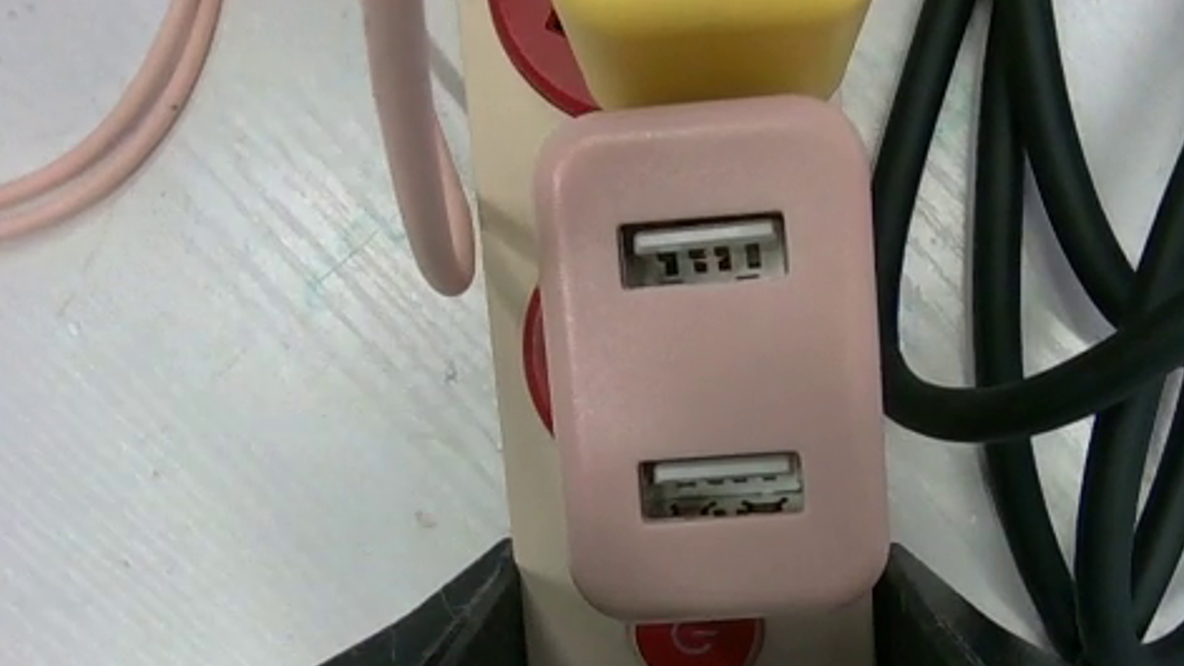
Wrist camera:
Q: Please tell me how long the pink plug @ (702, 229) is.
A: around 0.05 metres
